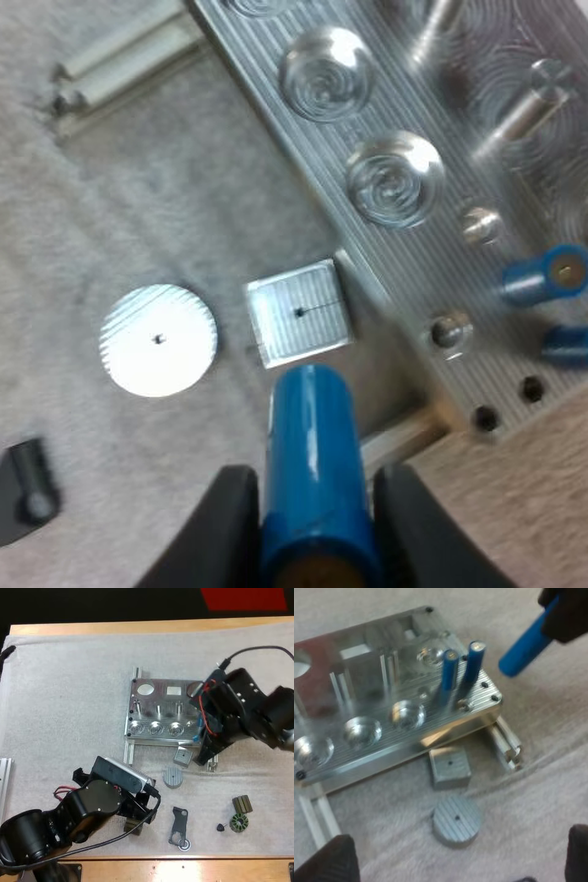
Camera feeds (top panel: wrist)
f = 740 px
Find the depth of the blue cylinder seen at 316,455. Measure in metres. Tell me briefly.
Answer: Roughly 0.116 m from the viewpoint.
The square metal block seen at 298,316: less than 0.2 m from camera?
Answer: No
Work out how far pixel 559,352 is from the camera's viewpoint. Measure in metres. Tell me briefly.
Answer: I'd estimate 0.291 m.
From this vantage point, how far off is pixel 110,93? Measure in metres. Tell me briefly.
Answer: 0.346 m, roughly.
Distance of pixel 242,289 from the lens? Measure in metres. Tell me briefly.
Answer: Maybe 0.360 m.
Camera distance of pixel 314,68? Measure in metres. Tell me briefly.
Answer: Depth: 0.314 m.
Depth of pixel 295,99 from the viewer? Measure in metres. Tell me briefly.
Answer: Around 0.313 m.
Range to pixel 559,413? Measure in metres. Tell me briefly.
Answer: About 0.359 m.
